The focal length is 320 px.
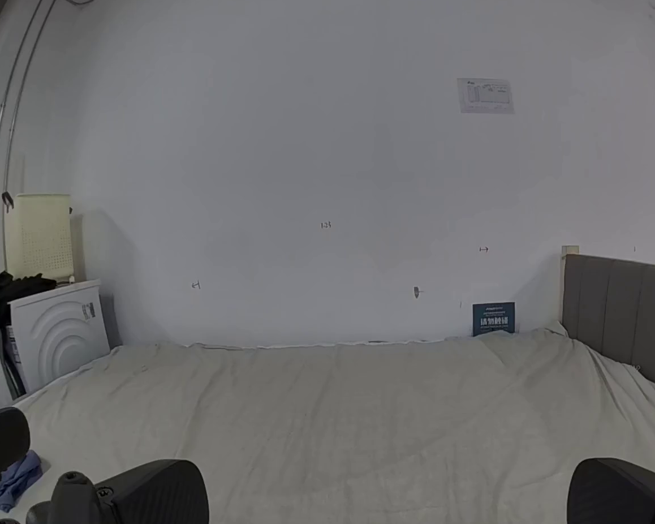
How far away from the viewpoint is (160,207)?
1466 mm

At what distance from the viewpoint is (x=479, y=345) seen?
3.163 feet

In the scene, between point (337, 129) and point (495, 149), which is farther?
point (337, 129)

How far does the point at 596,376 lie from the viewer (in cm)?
54.0

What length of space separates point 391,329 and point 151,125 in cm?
156.3

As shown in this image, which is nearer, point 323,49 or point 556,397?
point 556,397

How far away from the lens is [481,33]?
1.066 meters

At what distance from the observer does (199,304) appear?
143.8cm

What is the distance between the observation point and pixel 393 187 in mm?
1205

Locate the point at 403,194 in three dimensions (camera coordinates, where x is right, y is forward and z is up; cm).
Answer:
(28.4, 119.8, 26.4)

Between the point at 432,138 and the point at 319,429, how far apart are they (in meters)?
1.085

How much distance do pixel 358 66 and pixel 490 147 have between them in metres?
0.637

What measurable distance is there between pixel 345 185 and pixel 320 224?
18.4 centimetres

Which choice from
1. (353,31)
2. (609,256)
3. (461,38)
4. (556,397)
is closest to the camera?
(556,397)

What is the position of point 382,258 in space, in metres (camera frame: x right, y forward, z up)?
(0.212, 1.230, 0.016)

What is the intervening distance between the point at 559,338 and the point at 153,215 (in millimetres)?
1837

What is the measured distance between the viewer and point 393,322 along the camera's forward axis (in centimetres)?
123.1

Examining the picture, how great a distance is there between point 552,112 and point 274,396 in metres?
1.460

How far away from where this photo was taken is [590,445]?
1.160 feet

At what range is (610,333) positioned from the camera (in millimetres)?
629

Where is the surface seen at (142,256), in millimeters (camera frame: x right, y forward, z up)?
(-960, 1512, 54)

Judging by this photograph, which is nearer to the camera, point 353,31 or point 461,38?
point 461,38

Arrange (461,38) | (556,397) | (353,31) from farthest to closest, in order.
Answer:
(353,31)
(461,38)
(556,397)
